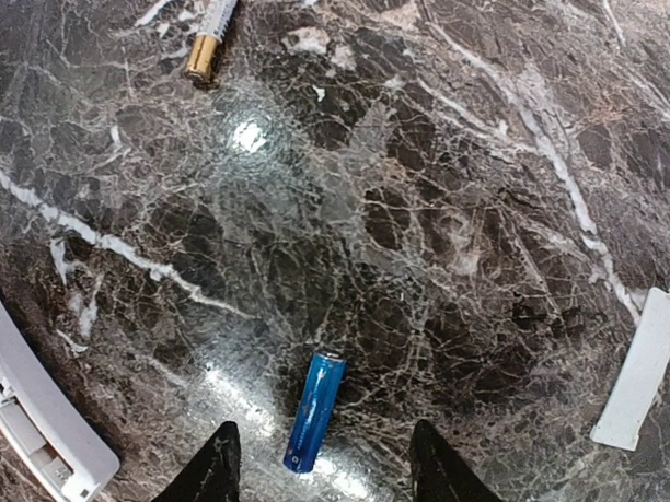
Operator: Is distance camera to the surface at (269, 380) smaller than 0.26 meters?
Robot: Yes
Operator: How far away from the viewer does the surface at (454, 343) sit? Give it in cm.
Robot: 11.3 centimeters
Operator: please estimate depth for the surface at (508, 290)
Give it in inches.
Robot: 4.4 inches
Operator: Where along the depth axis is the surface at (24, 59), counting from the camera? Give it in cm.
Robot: 13.2 centimeters
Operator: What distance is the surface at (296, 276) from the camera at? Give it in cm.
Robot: 11.8 centimeters
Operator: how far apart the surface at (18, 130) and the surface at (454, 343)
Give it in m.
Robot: 0.213 meters
